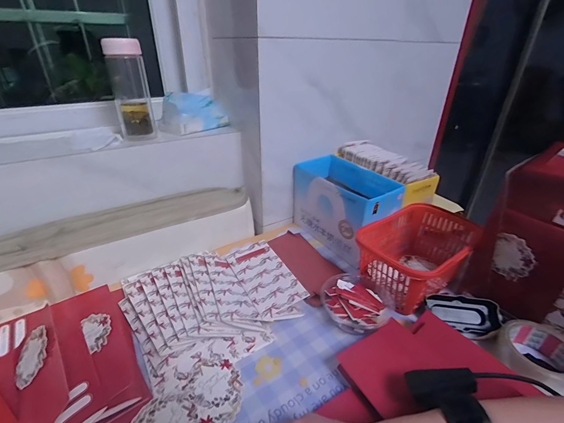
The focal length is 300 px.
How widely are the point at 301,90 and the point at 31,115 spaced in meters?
0.581

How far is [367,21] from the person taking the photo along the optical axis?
0.898 metres

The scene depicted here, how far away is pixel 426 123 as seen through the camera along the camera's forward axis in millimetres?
1088

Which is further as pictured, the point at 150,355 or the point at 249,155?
the point at 249,155

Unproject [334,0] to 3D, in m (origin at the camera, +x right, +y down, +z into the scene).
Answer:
(0.164, -0.653, 0.930)

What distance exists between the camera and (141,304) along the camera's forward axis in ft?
1.604

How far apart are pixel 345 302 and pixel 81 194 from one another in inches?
20.77

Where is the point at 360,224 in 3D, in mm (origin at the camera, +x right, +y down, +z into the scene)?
(148, 24, 563)

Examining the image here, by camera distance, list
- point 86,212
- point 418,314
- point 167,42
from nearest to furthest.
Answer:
1. point 418,314
2. point 86,212
3. point 167,42

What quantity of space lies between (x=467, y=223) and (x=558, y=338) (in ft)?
0.724

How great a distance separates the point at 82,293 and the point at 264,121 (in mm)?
470

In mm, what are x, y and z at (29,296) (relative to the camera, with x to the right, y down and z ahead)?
(-426, 144, 506)

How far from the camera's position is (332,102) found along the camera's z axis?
0.701 meters

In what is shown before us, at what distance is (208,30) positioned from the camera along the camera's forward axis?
68.9 cm

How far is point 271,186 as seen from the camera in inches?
27.02

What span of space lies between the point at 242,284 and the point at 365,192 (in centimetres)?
32.8

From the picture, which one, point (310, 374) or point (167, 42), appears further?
point (167, 42)

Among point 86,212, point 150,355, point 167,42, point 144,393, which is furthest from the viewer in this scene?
point 167,42

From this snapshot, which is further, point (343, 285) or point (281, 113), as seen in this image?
point (281, 113)

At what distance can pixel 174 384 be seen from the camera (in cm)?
39.9

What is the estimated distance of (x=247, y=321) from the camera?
45.2 centimetres

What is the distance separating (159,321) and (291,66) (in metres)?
0.524

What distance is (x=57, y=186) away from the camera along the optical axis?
55.3 cm
